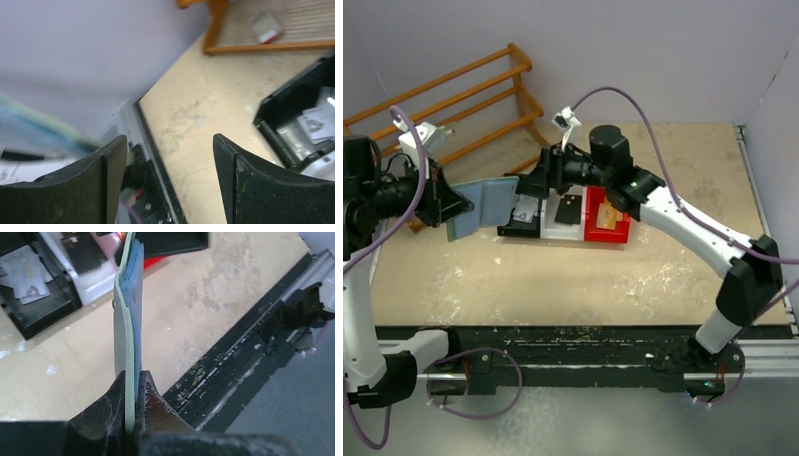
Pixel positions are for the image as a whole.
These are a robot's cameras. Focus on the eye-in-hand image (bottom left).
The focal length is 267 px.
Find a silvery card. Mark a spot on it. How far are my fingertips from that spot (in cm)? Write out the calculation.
Where the fingertips would meet: at (137, 377), depth ~ 14.8 cm
Silvery card: at (25, 275), depth ~ 50.6 cm
Forward = object depth - fingertip depth = 50.6 - 14.8 = 35.8 cm
Right of the fingertips ~ -23.3 cm
Down from the fingertips ~ -13.3 cm
Distance = sqrt(forward**2 + right**2 + down**2) = sqrt(35.8**2 + (-23.3)**2 + (-13.3)**2) = 44.7 cm
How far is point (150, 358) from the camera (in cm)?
55.7
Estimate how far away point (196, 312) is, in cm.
61.4
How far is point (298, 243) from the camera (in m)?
0.777
